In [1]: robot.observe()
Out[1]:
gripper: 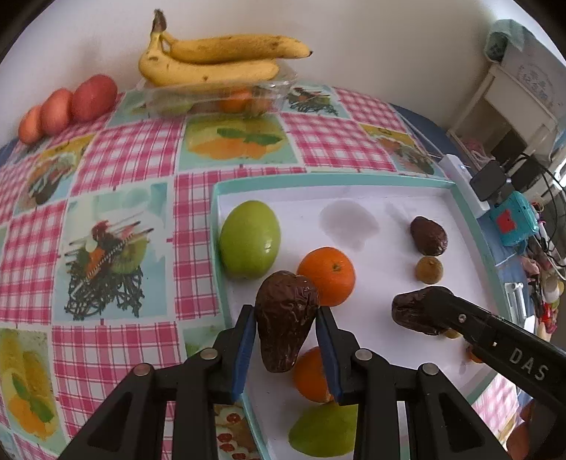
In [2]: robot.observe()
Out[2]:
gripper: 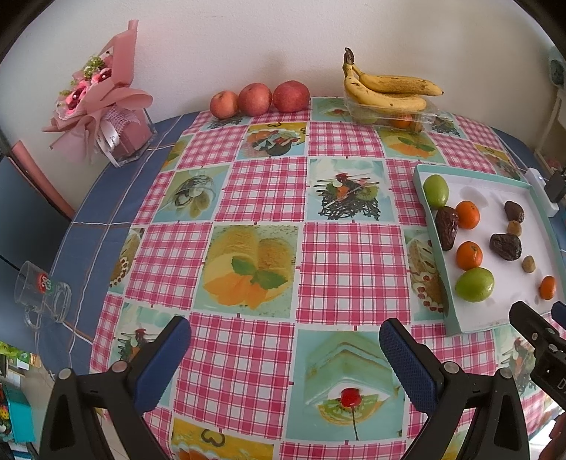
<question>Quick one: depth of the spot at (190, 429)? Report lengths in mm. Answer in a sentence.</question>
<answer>The distance between the lens and the spot at (190, 429) is 153 mm.</answer>
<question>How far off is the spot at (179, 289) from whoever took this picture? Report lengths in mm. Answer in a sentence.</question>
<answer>The camera sees the spot at (179, 289) at a depth of 253 mm.</answer>
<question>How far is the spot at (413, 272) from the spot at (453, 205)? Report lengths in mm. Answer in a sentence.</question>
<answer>The estimated distance from the spot at (453, 205) to the spot at (413, 272) is 134 mm.</answer>
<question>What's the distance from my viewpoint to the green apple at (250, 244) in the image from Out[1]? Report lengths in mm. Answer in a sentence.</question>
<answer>Measured from the camera, the green apple at (250, 244) in the image from Out[1] is 130 mm away.</answer>
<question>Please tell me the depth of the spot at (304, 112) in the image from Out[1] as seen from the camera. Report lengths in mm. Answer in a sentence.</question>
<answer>From the lens, the spot at (304, 112) in the image from Out[1] is about 293 mm away.</answer>
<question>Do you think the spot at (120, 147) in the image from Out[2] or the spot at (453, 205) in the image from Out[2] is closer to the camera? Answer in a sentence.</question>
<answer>Out of the spot at (120, 147) in the image from Out[2] and the spot at (453, 205) in the image from Out[2], closest to the camera is the spot at (453, 205) in the image from Out[2].</answer>
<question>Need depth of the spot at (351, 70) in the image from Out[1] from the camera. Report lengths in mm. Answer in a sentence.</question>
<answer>The spot at (351, 70) in the image from Out[1] sits 346 mm from the camera.</answer>
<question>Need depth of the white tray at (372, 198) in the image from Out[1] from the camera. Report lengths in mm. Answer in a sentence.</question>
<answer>Looking through the camera, the white tray at (372, 198) in the image from Out[1] is about 215 mm away.</answer>
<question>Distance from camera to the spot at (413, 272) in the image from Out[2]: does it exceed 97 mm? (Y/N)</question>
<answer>Y</answer>
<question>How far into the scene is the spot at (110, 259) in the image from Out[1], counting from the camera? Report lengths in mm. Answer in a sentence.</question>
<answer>Seen from the camera, the spot at (110, 259) in the image from Out[1] lies at a depth of 139 mm.</answer>
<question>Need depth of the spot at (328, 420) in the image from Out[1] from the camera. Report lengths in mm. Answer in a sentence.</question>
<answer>Relative to the camera, the spot at (328, 420) in the image from Out[1] sits at a depth of 89 mm.</answer>
